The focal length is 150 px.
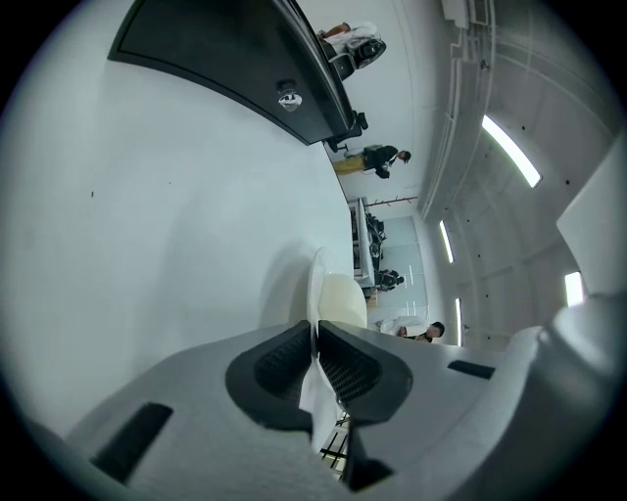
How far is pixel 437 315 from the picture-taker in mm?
3379

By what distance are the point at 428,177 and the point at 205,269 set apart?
5.127m

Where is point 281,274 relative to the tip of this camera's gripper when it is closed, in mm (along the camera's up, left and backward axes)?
(32, 36, -17)

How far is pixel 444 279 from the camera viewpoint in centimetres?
358.5

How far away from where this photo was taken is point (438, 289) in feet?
11.774

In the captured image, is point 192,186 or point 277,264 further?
point 277,264

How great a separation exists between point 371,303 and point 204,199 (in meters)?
4.520

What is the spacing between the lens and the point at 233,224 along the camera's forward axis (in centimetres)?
8.5

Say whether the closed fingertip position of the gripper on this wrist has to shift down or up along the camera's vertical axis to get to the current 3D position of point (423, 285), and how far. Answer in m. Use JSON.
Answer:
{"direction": "down", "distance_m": 1.002}

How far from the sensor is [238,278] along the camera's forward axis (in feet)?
0.281

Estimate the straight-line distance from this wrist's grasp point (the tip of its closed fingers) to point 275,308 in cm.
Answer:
3.9

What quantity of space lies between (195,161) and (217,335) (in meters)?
0.094

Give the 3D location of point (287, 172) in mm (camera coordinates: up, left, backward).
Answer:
(84, 28, -149)

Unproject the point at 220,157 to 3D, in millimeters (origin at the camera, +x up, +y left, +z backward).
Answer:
(58, 58, -75)

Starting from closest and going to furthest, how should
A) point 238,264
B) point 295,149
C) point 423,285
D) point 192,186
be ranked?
point 192,186 < point 238,264 < point 295,149 < point 423,285

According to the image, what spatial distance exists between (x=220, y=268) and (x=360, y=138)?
3.709 meters

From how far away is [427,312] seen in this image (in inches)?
138.40

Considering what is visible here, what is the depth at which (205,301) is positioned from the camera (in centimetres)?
6.4

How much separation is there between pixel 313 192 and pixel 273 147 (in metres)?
0.099

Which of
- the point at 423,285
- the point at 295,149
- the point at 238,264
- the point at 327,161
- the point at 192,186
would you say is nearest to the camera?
the point at 192,186

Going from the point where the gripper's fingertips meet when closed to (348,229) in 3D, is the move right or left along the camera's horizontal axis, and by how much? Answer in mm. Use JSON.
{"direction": "right", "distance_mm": 100}

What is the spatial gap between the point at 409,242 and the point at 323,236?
17.091ft

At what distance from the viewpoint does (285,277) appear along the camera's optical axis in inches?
5.19

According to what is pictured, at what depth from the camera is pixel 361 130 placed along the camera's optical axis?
224.6cm

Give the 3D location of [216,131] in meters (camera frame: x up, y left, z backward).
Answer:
(0.076, 0.062, -0.069)

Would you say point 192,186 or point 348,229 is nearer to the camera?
point 192,186

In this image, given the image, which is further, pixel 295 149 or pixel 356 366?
pixel 295 149
